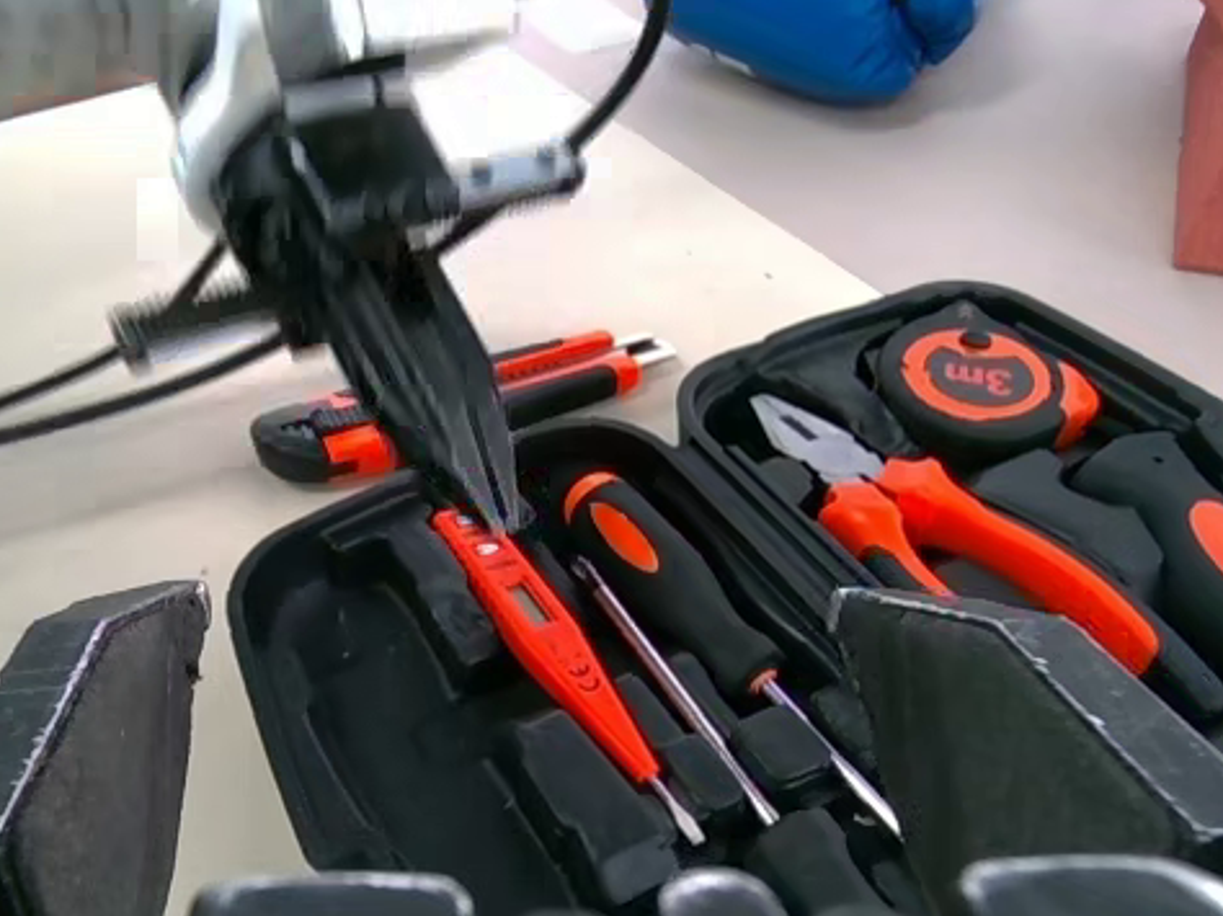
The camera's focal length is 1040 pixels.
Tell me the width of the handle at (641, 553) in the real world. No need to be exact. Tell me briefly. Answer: The handle at (641, 553): about 24 millimeters.
